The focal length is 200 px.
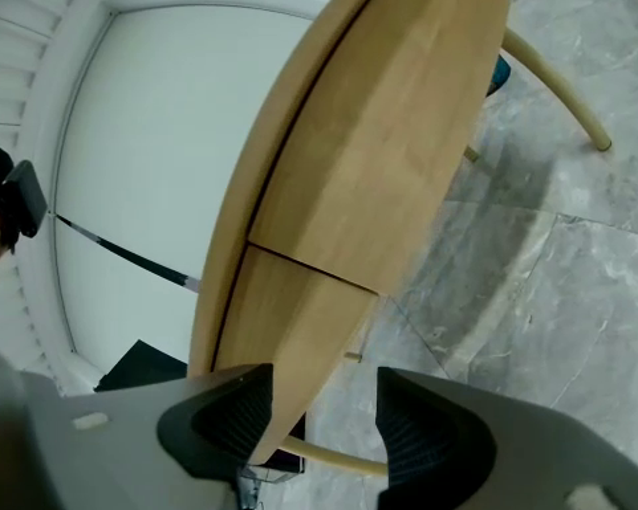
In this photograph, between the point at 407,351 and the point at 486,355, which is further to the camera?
the point at 407,351

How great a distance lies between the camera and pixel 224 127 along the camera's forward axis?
946mm

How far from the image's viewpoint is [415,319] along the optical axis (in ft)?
1.95

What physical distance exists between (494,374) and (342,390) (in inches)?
25.45

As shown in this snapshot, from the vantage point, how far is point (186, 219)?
1.11 metres

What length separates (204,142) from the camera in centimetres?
97.2

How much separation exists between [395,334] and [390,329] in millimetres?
47

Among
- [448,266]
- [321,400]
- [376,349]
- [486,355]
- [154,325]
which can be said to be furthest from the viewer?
[154,325]

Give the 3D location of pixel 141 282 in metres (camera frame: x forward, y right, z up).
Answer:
(1.233, -1.354, -0.182)

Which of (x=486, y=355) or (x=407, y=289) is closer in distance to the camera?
(x=486, y=355)

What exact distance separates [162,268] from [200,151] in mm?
813

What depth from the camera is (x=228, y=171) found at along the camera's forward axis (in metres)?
1.03

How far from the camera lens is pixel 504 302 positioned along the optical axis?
32.9cm

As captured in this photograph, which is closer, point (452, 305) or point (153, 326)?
point (452, 305)

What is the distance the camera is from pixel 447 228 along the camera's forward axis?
2.191 ft

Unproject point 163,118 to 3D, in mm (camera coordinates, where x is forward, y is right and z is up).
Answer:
(919, -919, 837)

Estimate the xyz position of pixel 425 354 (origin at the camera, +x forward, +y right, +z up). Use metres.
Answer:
(0.475, 0.295, -0.271)

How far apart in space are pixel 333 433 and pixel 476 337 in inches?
26.34

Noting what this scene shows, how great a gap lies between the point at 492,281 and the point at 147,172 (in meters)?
1.73

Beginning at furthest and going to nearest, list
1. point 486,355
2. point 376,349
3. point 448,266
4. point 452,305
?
point 376,349 → point 448,266 → point 452,305 → point 486,355

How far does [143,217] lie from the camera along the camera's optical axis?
1.10 meters

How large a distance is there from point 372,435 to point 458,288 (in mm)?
512

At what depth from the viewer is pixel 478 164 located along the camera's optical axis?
63.4 centimetres
